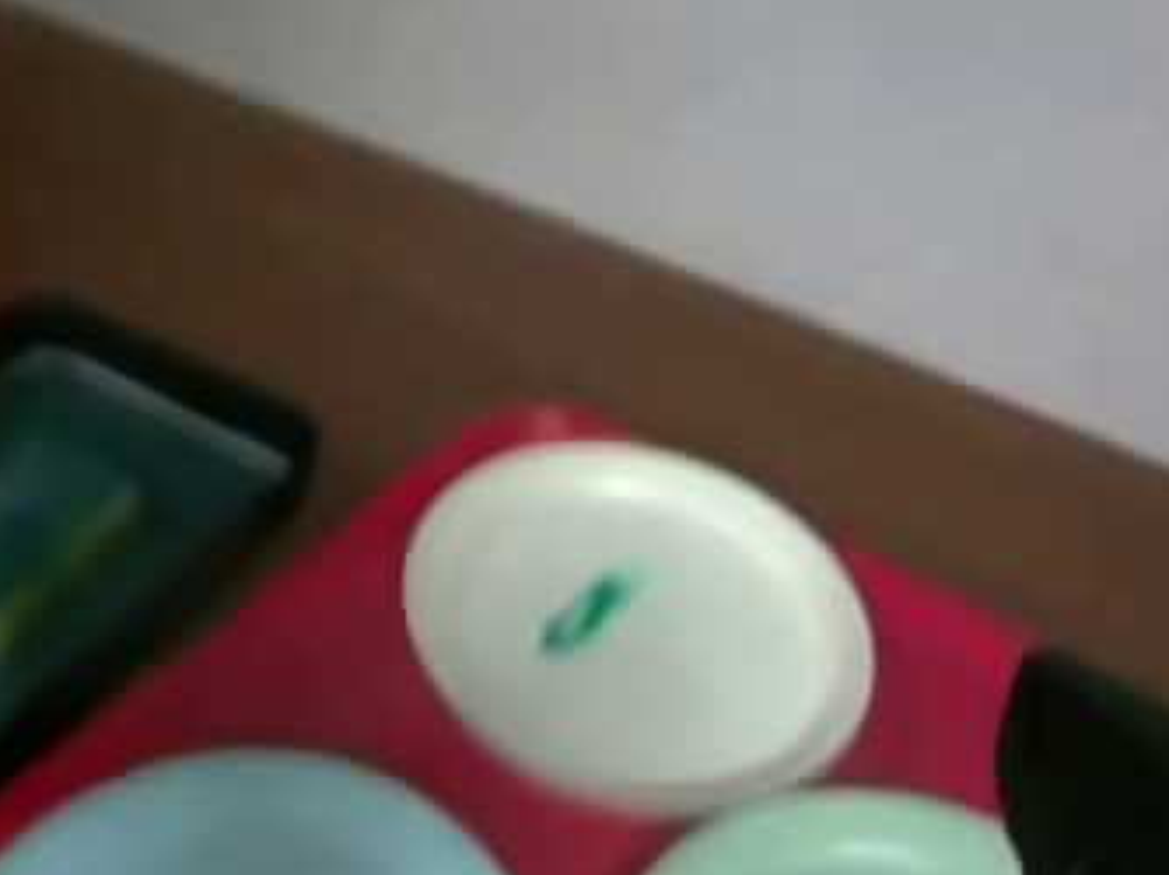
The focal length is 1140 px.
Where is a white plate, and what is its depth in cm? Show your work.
Pixel: (638, 621)
Opposite edges: (407, 561), (866, 699)
Apparent span = sqrt((866 - 407)^2 + (699 - 561)^2) = 479 px
True span ≈ 18.8 cm
Distance = focal length * true span / apparent span = 1140 * 18.8 / 479 = 44.7 cm
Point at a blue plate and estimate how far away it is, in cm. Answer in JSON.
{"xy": [232, 841], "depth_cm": 37.1}
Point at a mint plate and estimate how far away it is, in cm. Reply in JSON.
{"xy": [848, 859], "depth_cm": 37.9}
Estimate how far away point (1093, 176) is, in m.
0.57
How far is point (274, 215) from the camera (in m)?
0.74
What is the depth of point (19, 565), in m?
0.45
